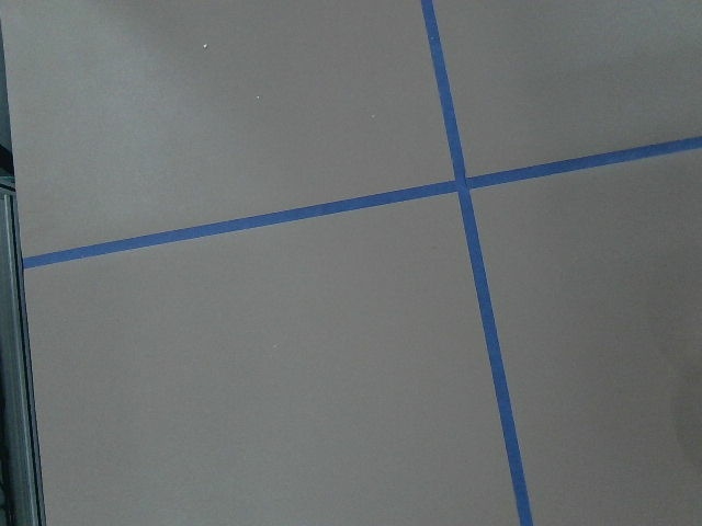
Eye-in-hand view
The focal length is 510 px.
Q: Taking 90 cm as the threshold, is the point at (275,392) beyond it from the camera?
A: No
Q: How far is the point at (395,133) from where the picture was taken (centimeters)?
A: 43.5 cm
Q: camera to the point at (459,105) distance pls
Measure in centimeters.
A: 43.1 cm
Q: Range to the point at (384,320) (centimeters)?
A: 42.0 cm
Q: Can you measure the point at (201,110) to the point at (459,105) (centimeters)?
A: 22.6 cm
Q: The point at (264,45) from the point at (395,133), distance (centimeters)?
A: 14.3 cm
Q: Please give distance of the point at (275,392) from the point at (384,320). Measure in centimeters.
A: 10.8 cm
